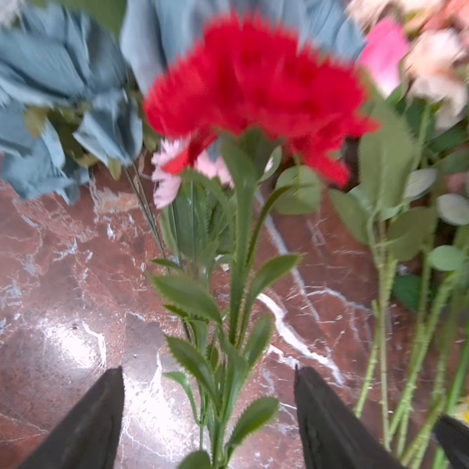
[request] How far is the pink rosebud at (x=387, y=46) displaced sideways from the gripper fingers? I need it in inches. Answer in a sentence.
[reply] The left/right displacement of the pink rosebud at (x=387, y=46) relative to the tool tip is 5.0 inches right.
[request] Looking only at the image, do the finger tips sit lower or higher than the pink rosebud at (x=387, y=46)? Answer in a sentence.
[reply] In the image, the finger tips appear lower than the pink rosebud at (x=387, y=46).
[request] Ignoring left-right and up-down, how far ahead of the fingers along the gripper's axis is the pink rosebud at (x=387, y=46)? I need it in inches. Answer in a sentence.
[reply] The remaining forward travel before the fingers are even with the pink rosebud at (x=387, y=46) is 6.4 inches.
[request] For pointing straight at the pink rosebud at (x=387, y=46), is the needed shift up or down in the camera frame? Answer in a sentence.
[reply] Going by the hand-eye camera, the hand must shift toward the pink rosebud at (x=387, y=46) up.
